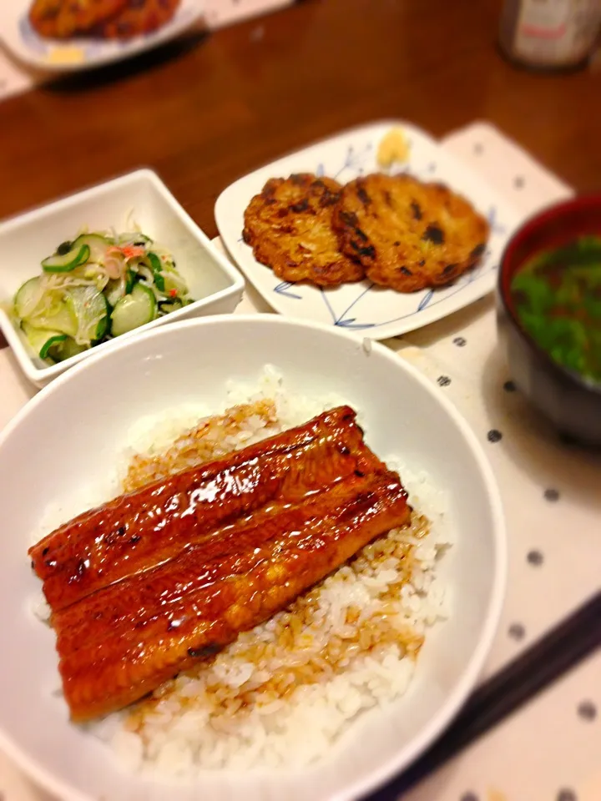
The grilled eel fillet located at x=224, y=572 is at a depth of 36.0 centimeters.
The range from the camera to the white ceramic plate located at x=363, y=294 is 46.1 centimeters.
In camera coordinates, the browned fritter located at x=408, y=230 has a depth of 46.5 centimeters.
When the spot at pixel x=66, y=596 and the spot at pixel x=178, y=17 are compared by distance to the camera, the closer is the spot at pixel x=66, y=596.
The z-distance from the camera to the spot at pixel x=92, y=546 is 36.8 centimeters.
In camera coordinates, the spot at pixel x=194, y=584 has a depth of 35.8 centimeters.
